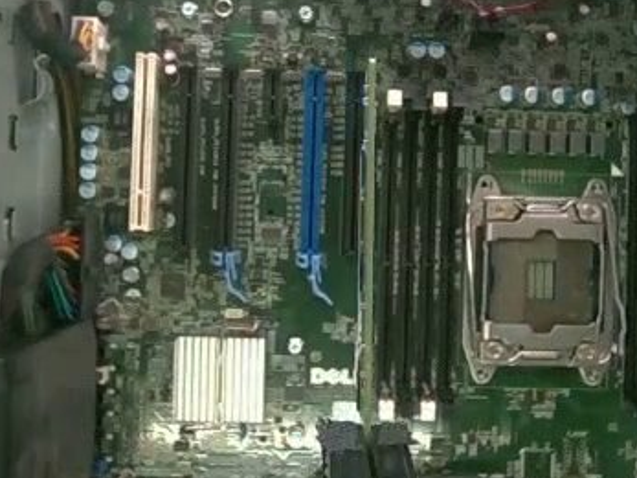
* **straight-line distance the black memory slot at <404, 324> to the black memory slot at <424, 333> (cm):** 1
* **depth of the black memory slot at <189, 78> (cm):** 35
